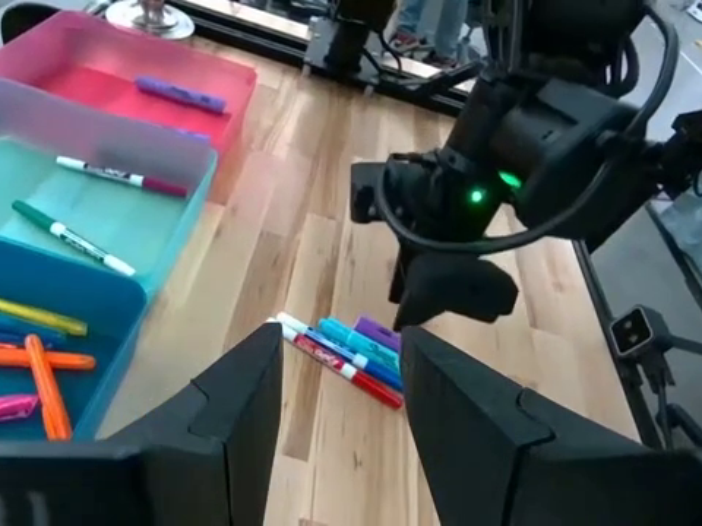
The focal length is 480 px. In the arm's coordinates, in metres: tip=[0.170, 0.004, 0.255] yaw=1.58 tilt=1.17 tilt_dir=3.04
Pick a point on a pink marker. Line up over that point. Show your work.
Pink marker: at (13, 406)
Going straight down, the gripper lands: below the image
Offset right in the image ≈ -0.157 m
Offset up in the image ≈ 0.099 m
Image right, in the arm's axes = (cos(yaw), sin(yaw)) = (cos(1.58), sin(1.58)) = (-0.009, 1.000)
Image up, in the arm's axes = (-sin(yaw), cos(yaw)) = (-1.000, -0.009)
Move = offset right × image right + offset up × image up = -0.157 × (-0.009, 1.000) + 0.099 × (-1.000, -0.009) = (-0.098, -0.158) m
New position = tip + move = (0.170, 0.004) + (-0.098, -0.158) = (0.072, -0.154) m
Length of the move = √((-0.098)² + (-0.158)²) = 0.186 m
Lined up before the move (within 0.02 m)? 0.186 ≥ 0.02, so no
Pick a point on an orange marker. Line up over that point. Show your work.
Orange marker: at (51, 425)
Going straight down, the gripper lands: below the image
Offset right in the image ≈ -0.130 m
Offset up in the image ≈ 0.090 m
Image right, in the arm's axes = (cos(yaw), sin(yaw)) = (cos(1.58), sin(1.58)) = (-0.009, 1.000)
Image up, in the arm's axes = (-sin(yaw), cos(yaw)) = (-1.000, -0.009)
Move = offset right × image right + offset up × image up = -0.130 × (-0.009, 1.000) + 0.090 × (-1.000, -0.009) = (-0.089, -0.131) m
New position = tip + move = (0.170, 0.004) + (-0.089, -0.131) = (0.081, -0.127) m
Length of the move = √((-0.089)² + (-0.131)²) = 0.158 m
Lined up before the move (within 0.02 m)? 0.158 ≥ 0.02, so no
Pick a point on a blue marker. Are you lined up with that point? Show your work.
Blue marker: at (373, 367)
Going straight down, the gripper lands: below the image
Offset right in the image ≈ 0.107 m
Offset up in the image ≈ 0.174 m
Image right, in the arm's axes = (cos(yaw), sin(yaw)) = (cos(1.58), sin(1.58)) = (-0.009, 1.000)
Image up, in the arm's axes = (-sin(yaw), cos(yaw)) = (-1.000, -0.009)
Move = offset right × image right + offset up × image up = 0.107 × (-0.009, 1.000) + 0.174 × (-1.000, -0.009) = (-0.175, 0.105) m
New position = tip + move = (0.170, 0.004) + (-0.175, 0.105) = (-0.005, 0.109) m
Length of the move = √((-0.175)² + 0.105²) = 0.204 m
Lined up (within 0.02 m)? 0.204 ≥ 0.02, so no
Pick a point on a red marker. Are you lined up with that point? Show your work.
Red marker: at (306, 344)
Going straight down, the gripper lands: below the image
Offset right in the image ≈ 0.047 m
Offset up in the image ≈ 0.190 m
Image right, in the arm's axes = (cos(yaw), sin(yaw)) = (cos(1.58), sin(1.58)) = (-0.009, 1.000)
Image up, in the arm's axes = (-sin(yaw), cos(yaw)) = (-1.000, -0.009)
Move = offset right × image right + offset up × image up = 0.047 × (-0.009, 1.000) + 0.190 × (-1.000, -0.009) = (-0.190, 0.045) m
New position = tip + move = (0.170, 0.004) + (-0.190, 0.045) = (-0.020, 0.049) m
Length of the move = √((-0.190)² + 0.045²) = 0.195 m
Lined up (within 0.02 m)? 0.195 ≥ 0.02, so no
